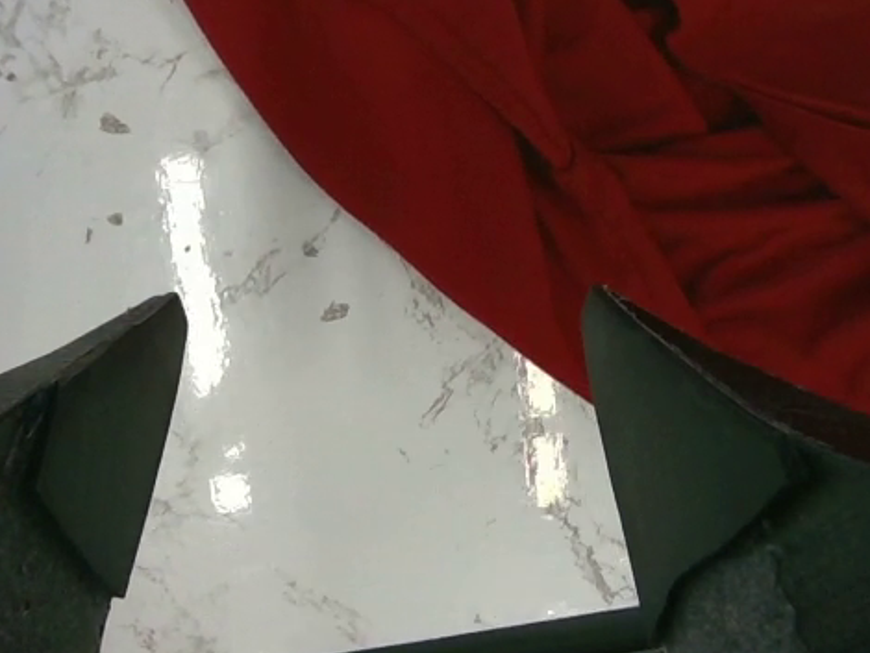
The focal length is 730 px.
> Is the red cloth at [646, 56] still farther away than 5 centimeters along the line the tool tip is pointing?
yes
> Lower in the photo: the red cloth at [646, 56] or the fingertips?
the fingertips
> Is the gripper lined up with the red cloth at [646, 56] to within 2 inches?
no
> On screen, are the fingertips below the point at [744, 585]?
no
